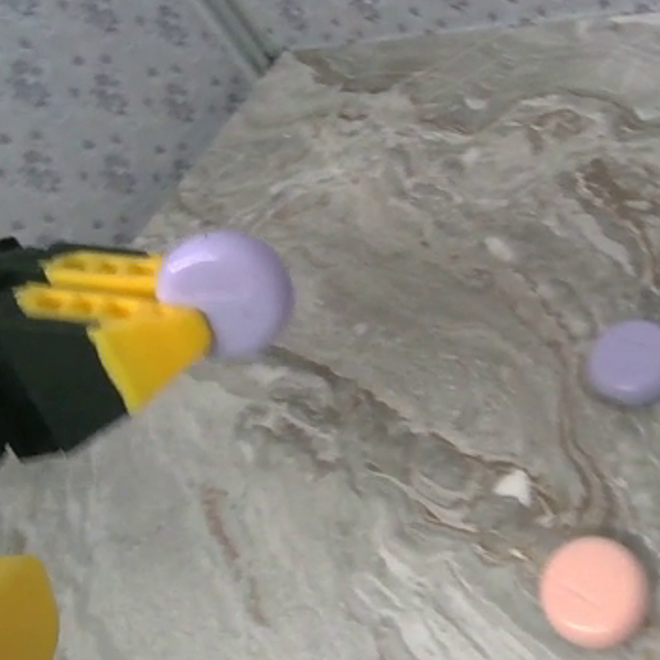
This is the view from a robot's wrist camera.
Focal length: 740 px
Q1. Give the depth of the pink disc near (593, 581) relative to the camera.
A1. It's roughly 329 mm from the lens.

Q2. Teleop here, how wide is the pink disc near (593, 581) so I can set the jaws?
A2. About 47 mm across.

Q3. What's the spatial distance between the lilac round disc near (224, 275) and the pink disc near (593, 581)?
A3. Somewhere around 214 mm.

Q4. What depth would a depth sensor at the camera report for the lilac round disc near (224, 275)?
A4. Maybe 248 mm.

